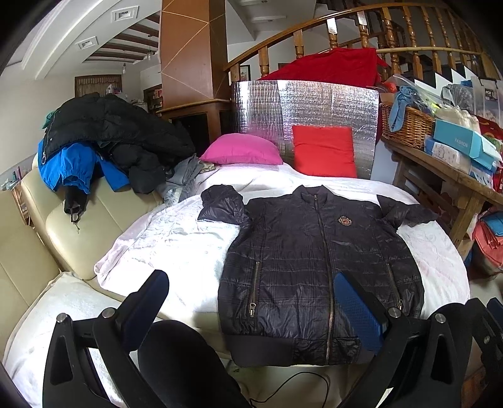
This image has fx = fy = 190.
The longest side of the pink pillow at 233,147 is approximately 357 mm.
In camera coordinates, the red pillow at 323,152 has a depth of 1077 mm.
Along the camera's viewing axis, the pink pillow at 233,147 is 901 mm out.
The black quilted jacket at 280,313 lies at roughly 342 mm from the camera.
